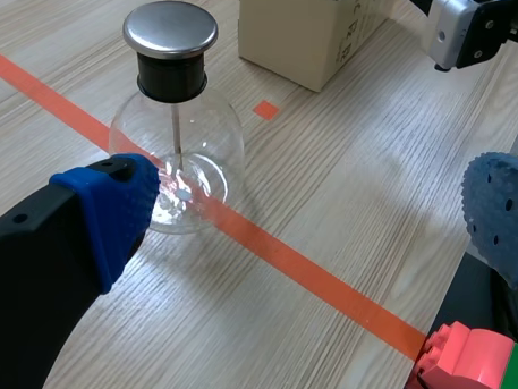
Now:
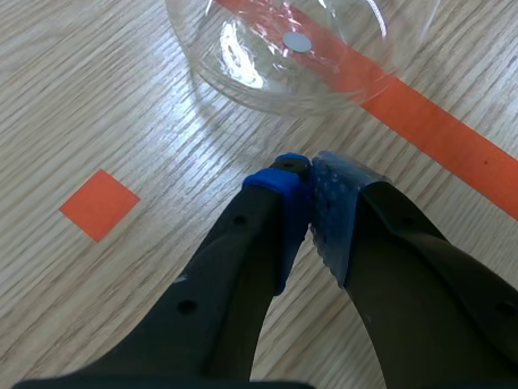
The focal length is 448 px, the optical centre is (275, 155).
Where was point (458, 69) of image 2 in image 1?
[266, 204]
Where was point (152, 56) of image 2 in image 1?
hidden
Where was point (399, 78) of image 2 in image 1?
[235, 211]
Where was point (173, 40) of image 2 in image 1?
hidden
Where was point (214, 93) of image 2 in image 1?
hidden
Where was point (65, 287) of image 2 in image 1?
hidden
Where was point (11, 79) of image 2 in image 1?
hidden
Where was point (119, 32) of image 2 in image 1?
hidden
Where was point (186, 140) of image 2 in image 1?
hidden
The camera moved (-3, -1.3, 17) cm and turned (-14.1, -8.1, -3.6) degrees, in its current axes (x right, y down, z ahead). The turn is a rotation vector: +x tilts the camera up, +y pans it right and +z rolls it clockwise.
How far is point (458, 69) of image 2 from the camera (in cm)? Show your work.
Match in image 1: (266, 204)
Lens distortion: small
Corrected for the turn = (266, 204) rotated by (14.1, 8.1, 3.6) degrees = (330, 94)
Parallax in x = 330 − 458 = -128 px
Pixels from centre = 330 − 275 = 55 px
Depth = (focal length × move right − pixels from centre × move ahead) / parallax = (448 × (-3) − 55 × 17) / (-128) = (-1344 − 935) / (-128) = -2279 / (-128) = 17.8 cm
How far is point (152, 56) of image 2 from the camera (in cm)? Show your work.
Match in image 1: hidden, so can't triangulate
Depth ≈ 17.9 cm
